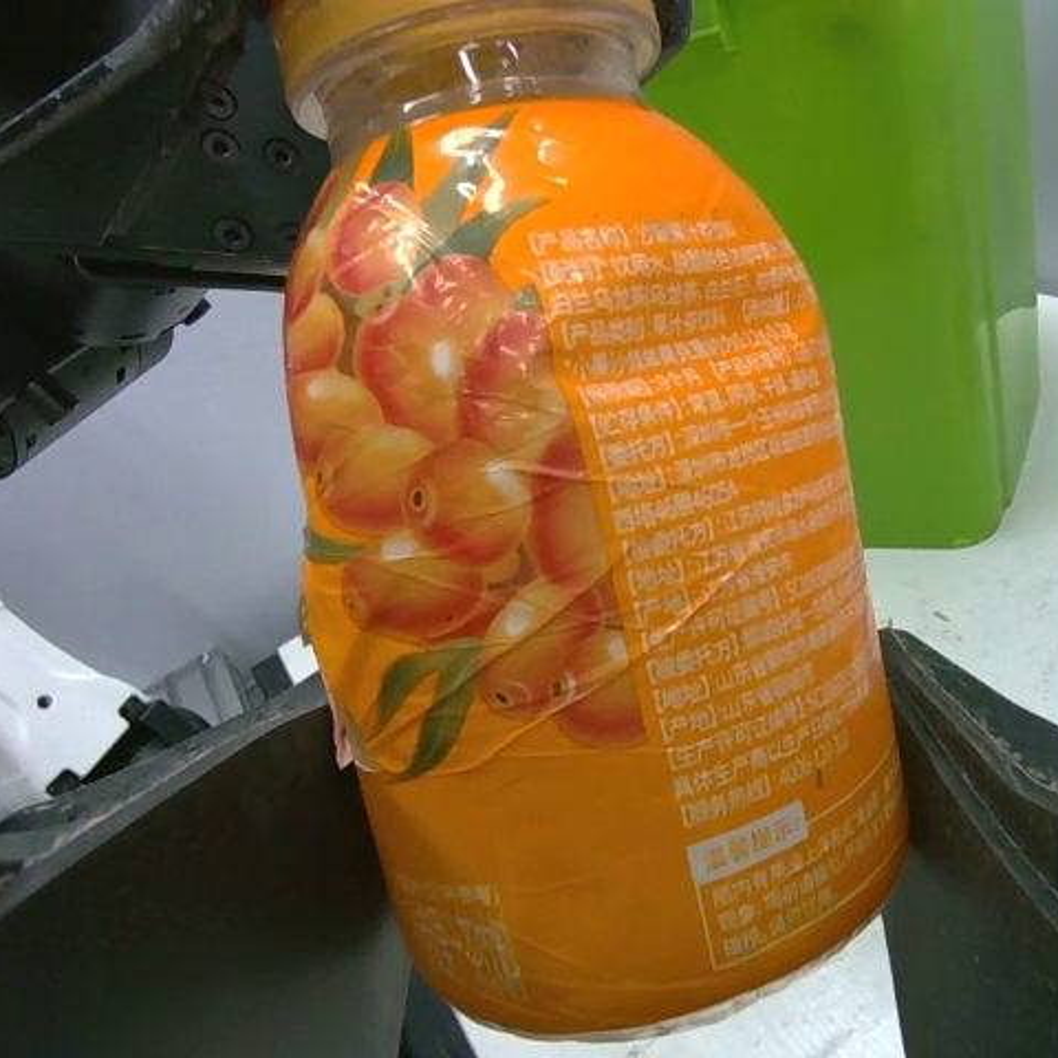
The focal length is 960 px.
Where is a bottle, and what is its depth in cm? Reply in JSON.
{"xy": [598, 644], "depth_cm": 8.3}
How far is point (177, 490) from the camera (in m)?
0.729
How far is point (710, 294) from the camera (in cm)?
9.0
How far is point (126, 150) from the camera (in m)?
0.117
